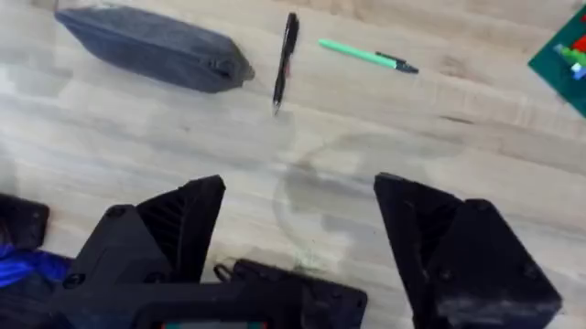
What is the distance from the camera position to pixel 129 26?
1.332 feet

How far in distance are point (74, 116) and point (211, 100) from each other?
8.26 inches

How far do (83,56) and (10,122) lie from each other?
0.15 metres

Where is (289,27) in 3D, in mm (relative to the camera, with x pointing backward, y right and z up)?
(-470, -10, 185)

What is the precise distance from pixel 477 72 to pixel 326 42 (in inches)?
8.48

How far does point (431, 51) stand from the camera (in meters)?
0.47

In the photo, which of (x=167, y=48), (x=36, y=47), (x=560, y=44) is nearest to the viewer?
(x=167, y=48)

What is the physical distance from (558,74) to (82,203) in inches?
28.00

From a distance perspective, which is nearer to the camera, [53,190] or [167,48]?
[167,48]

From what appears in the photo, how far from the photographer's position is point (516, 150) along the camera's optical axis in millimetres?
471

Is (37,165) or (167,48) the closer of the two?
(167,48)

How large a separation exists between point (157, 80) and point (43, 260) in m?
0.33

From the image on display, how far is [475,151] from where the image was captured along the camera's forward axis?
1.555 feet

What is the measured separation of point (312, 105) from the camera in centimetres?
48.2

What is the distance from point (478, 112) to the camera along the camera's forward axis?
47.1 centimetres

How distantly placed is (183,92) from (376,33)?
0.951 feet

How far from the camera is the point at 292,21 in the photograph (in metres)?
0.47

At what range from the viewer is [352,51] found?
0.47 m

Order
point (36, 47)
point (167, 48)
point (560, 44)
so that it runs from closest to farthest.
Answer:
1. point (167, 48)
2. point (560, 44)
3. point (36, 47)

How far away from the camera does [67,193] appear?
0.51 meters

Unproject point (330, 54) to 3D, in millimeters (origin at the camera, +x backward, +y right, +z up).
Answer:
(-476, 48, 150)

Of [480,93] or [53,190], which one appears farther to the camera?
[53,190]

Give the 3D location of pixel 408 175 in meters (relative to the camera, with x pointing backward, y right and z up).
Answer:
(-0.481, 0.160, -0.023)
